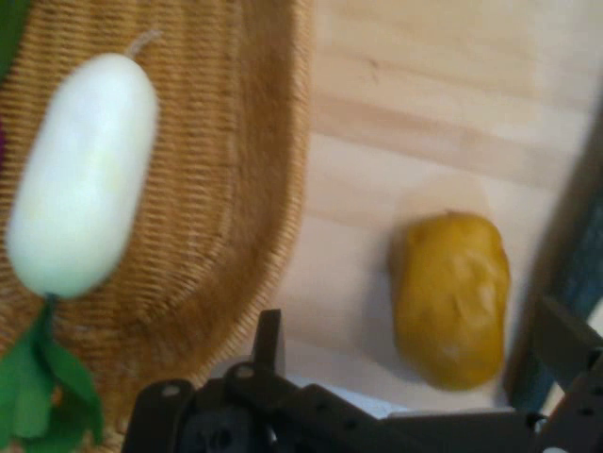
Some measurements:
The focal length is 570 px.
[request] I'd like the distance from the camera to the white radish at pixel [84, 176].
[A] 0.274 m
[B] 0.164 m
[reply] A
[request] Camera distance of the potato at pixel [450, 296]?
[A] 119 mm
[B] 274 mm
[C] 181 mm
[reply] B
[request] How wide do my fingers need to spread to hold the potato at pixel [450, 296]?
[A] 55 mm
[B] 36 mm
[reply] A
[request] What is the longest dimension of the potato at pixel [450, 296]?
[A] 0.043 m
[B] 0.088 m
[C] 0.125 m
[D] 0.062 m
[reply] B
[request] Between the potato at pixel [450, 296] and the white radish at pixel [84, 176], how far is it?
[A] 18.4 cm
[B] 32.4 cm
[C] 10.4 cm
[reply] A
